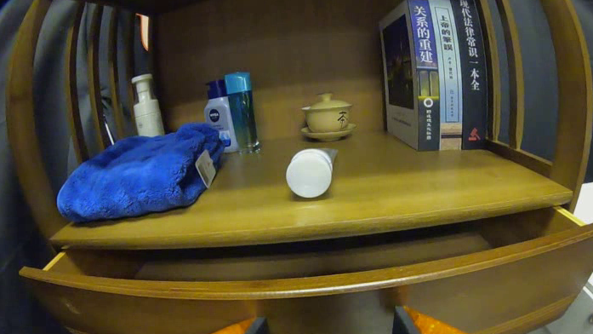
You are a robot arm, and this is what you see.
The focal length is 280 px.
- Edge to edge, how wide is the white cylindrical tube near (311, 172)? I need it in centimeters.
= 3.8
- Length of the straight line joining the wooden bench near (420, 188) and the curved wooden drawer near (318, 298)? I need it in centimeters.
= 15.9
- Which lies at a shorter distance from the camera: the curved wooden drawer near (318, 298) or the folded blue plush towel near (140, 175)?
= curved wooden drawer
